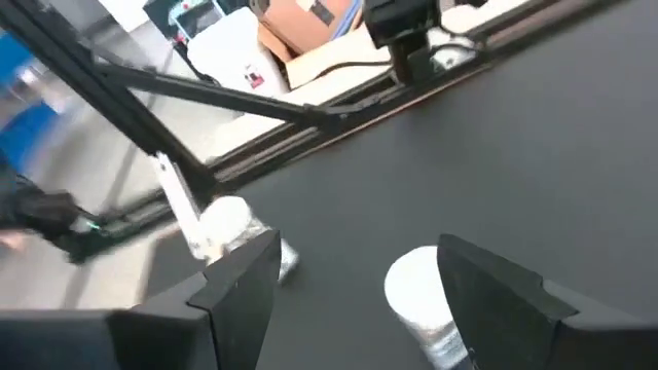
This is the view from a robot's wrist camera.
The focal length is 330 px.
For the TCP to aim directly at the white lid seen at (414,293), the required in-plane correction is four centimetres to the right and seven centimetres down.
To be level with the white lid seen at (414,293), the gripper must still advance seven centimetres.
